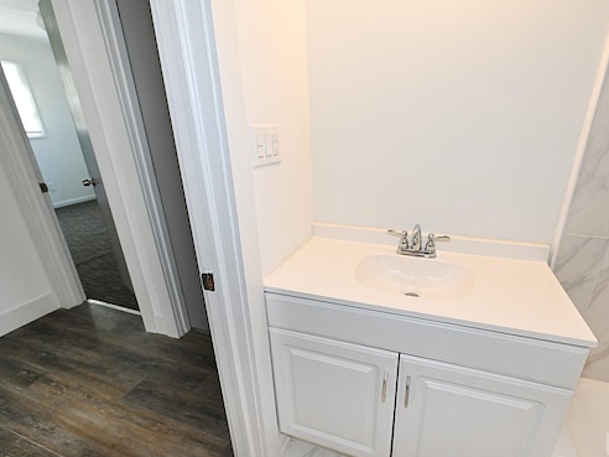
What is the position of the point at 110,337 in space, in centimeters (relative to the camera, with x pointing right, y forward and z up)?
(-126, 220, -73)

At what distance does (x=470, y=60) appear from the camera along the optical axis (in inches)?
43.3

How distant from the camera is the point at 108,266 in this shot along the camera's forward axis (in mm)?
3226

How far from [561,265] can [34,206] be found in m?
3.06

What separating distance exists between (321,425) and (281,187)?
3.14ft

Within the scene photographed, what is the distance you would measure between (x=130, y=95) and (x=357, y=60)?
46.3 inches

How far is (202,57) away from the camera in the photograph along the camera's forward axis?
0.79 metres

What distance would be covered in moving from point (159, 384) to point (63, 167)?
5091 mm

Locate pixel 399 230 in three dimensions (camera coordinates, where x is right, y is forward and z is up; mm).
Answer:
(435, 1383, -14)

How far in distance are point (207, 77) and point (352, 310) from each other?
30.0 inches

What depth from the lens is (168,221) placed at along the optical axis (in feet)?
6.44

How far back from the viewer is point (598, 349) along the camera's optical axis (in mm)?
1159

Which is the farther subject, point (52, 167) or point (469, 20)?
point (52, 167)

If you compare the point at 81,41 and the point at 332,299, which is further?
the point at 81,41

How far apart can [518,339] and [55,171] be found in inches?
255

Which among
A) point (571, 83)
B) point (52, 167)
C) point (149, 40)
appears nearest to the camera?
point (571, 83)

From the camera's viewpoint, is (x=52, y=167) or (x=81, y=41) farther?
(x=52, y=167)

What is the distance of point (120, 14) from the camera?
1.66 m

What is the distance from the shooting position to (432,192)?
129cm

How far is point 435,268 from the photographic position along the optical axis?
4.08 ft

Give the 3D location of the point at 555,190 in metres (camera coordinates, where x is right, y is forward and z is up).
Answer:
(0.96, 1.10, 0.14)

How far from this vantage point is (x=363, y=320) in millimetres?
997

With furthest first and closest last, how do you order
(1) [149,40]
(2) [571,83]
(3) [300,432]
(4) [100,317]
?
(4) [100,317], (1) [149,40], (3) [300,432], (2) [571,83]
